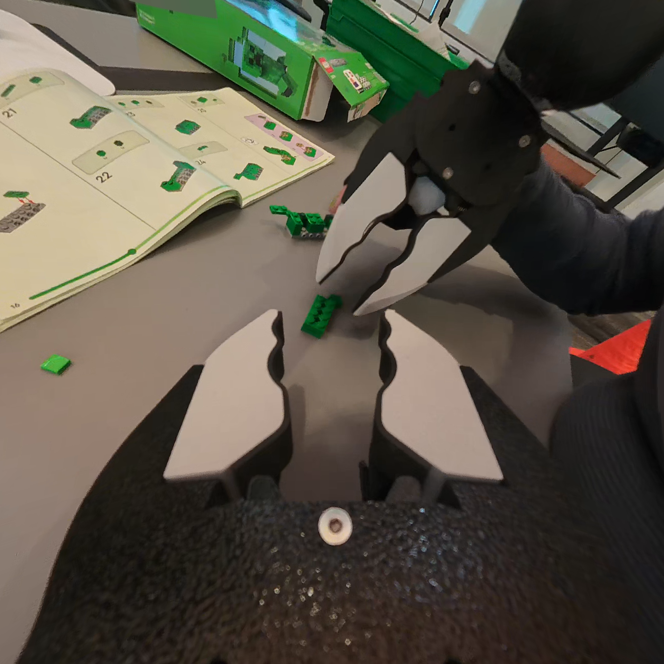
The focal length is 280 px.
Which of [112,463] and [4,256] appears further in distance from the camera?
[4,256]

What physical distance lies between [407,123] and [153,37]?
0.480 meters

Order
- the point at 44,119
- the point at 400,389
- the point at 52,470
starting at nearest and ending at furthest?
the point at 400,389
the point at 52,470
the point at 44,119

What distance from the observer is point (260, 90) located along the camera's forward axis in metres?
0.400

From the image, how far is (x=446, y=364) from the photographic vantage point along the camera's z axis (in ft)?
0.306

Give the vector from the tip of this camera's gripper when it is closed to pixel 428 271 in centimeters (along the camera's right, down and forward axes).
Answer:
(6.4, -3.2, 4.2)

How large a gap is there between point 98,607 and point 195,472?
0.074ft

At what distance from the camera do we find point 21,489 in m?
0.110

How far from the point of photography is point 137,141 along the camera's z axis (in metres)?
0.217

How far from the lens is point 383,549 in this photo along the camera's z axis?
0.047m

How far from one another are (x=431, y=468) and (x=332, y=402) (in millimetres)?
122

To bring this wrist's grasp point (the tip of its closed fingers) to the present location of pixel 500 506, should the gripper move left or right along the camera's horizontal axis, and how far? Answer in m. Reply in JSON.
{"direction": "right", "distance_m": 0.034}

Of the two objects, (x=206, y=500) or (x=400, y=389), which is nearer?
(x=206, y=500)

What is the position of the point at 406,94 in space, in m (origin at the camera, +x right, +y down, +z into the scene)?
(0.141, -0.445, 0.523)

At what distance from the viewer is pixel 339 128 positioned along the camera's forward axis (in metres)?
0.466

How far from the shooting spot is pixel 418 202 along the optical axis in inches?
7.60

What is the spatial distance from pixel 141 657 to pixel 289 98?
51.8 centimetres

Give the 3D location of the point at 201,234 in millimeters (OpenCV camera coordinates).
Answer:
(-104, -77, 221)

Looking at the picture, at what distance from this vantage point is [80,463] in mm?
121

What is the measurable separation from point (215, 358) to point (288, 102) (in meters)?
0.454

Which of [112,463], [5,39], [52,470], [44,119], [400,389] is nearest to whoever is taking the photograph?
[112,463]

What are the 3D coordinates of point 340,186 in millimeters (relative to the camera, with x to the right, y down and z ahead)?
(11, -185, 354)

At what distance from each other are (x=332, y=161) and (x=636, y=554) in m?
0.454

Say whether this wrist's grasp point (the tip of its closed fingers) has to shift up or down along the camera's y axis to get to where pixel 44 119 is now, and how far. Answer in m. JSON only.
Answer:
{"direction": "up", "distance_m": 0.147}

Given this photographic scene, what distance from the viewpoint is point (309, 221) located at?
0.259 metres

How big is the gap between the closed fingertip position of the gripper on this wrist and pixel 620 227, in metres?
0.314

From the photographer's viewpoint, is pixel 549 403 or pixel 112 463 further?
pixel 549 403
